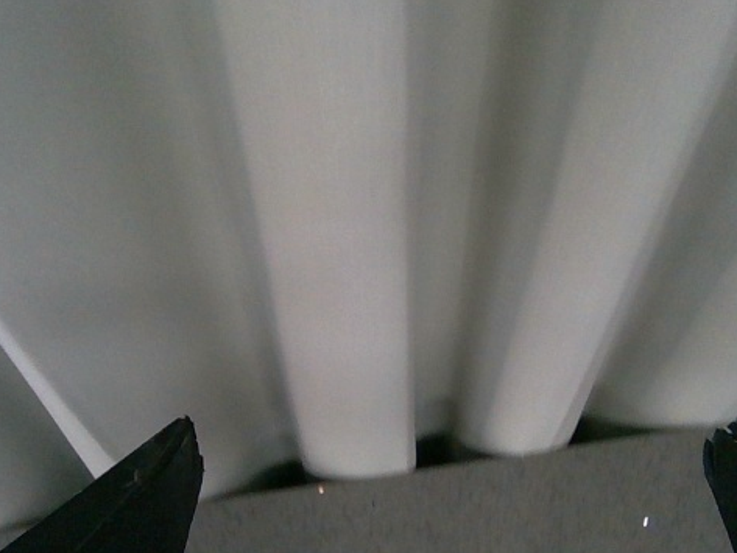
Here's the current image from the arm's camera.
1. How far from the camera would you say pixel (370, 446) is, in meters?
0.440 meters
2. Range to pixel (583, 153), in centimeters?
28.7 centimeters
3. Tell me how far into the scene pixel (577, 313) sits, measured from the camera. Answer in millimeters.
360 millimeters
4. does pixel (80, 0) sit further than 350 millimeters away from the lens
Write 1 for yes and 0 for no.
0
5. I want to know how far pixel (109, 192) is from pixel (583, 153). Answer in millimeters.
211 millimeters
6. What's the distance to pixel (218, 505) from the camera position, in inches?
19.6 inches
